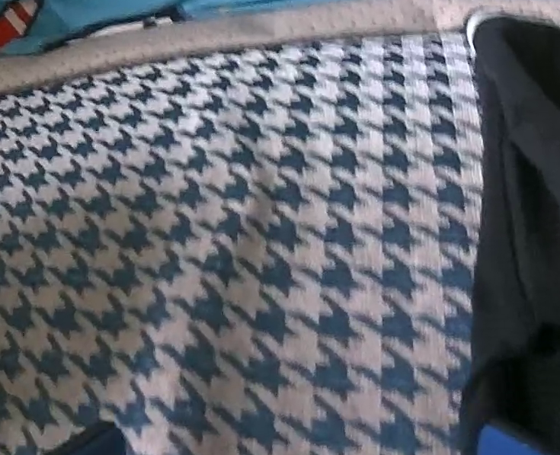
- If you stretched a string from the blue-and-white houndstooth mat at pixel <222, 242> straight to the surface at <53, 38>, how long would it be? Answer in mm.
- Close to 259 mm.
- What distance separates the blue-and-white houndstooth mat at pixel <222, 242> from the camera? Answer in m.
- Roughly 0.241 m from the viewpoint.
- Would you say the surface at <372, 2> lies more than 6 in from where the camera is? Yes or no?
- yes
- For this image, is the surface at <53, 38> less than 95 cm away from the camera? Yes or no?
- yes
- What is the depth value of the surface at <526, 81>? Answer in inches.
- About 9.2 in from the camera.
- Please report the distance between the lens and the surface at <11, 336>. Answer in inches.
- Maybe 9.3 in.
